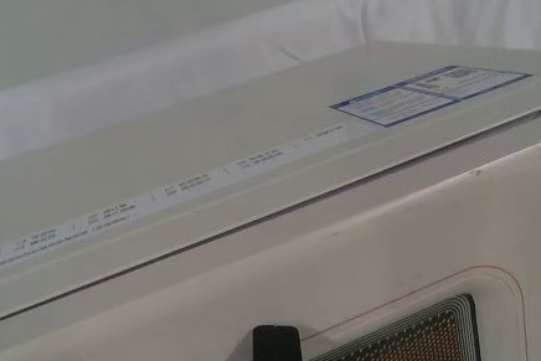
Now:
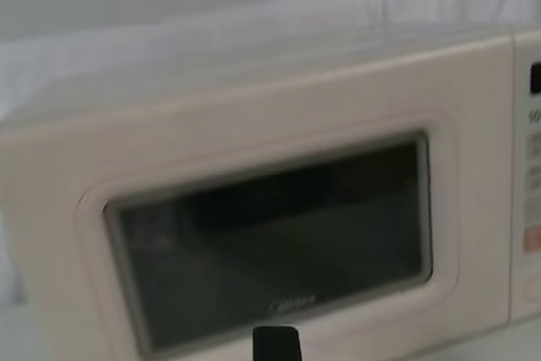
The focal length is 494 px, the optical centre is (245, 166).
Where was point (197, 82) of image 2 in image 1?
[66, 262]
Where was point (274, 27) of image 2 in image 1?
[226, 61]
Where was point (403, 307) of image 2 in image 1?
out of view
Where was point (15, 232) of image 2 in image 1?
out of view
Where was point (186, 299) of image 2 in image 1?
out of view
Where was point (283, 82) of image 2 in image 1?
[205, 275]
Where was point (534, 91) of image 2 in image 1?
out of view
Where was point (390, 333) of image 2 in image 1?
out of view
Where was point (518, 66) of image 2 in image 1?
out of view
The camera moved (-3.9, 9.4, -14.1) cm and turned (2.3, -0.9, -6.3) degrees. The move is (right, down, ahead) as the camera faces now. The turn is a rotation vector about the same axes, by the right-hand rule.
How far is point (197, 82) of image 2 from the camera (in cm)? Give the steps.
In image 1: (66, 262)
Lens distortion: small
Without the rotation = (66, 262) rotated by (-2.3, 0.9, 6.3) degrees = (63, 262)
Disparity in y = 262 - 82 = 180 px
Pixels from centre = 262 - 166 = 96 px
Depth = (focal length * move down - pixels from centre * move ahead) / disparity = (494 * 9.4 - 96 * (-14.1)) / 180 = (4643.6 - (-1353.6)) / 180 = 5997.2 / 180 = 33.3 cm
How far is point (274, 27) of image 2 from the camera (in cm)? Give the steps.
In image 1: (226, 61)
Lens distortion: small
Without the rotation = (226, 61) rotated by (-2.3, 0.9, 6.3) degrees = (244, 81)
Disparity in y = 81 - 27 = 54 px
Pixels from centre = 81 - 166 = -85 px
Depth = (focal length * move down - pixels from centre * move ahead) / disparity = (494 * 9.4 - (-85) * (-14.1)) / 54 = (4643.6 - 1198.5) / 54 = 3445.1 / 54 = 63.8 cm
